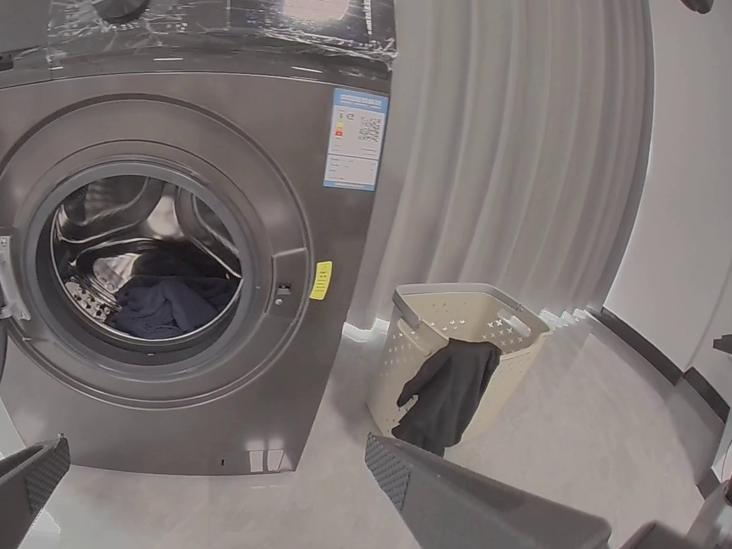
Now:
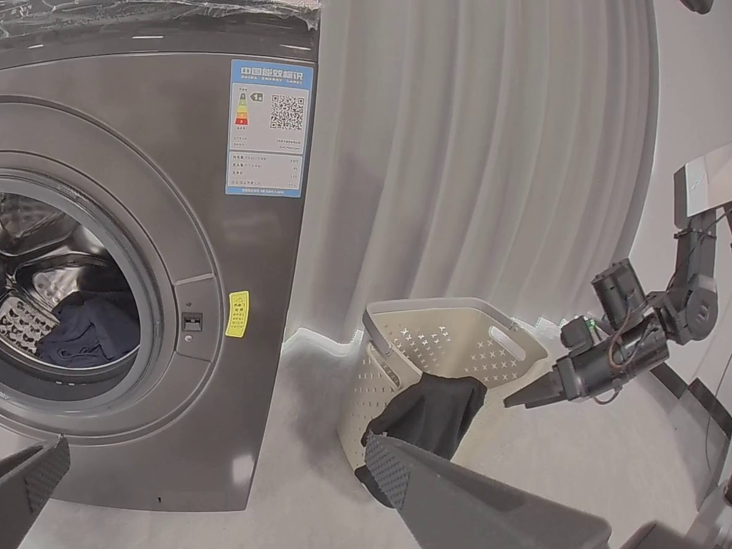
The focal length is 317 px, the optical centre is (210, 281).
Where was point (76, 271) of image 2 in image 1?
[137, 257]
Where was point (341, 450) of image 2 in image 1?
[371, 420]
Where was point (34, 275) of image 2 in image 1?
[95, 261]
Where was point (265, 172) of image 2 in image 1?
[351, 171]
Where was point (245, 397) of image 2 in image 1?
[316, 354]
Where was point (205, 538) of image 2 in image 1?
[261, 498]
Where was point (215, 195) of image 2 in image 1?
[315, 186]
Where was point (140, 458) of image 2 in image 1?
[215, 418]
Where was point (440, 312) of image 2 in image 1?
[456, 295]
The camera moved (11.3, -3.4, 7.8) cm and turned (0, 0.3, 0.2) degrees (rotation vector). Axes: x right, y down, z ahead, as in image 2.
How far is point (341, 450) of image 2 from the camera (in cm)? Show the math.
In image 1: (371, 420)
Lens distortion: too large to triangulate
Depth ≈ 67.2 cm
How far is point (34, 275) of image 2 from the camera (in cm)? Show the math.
In image 1: (95, 261)
Lens distortion: too large to triangulate
Depth ≈ 64.4 cm
